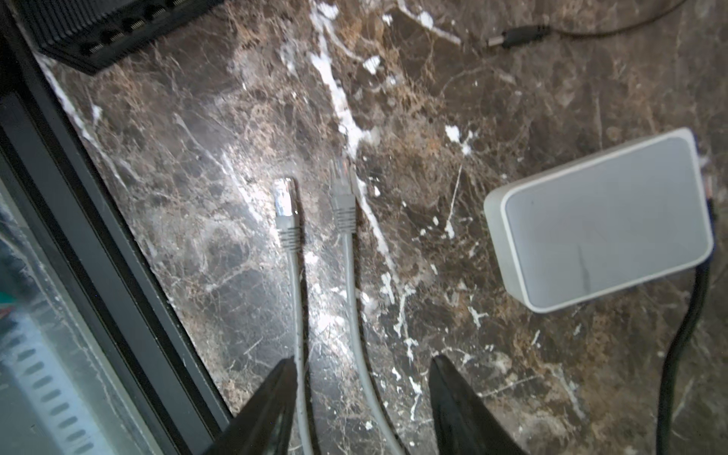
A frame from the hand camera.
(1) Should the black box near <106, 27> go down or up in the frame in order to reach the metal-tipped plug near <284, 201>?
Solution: Down
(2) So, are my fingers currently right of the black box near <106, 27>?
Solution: Yes
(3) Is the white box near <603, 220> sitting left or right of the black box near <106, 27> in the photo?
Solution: Right
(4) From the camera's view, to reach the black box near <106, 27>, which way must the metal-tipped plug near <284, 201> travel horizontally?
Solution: Left
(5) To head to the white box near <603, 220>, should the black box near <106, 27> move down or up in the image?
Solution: Down
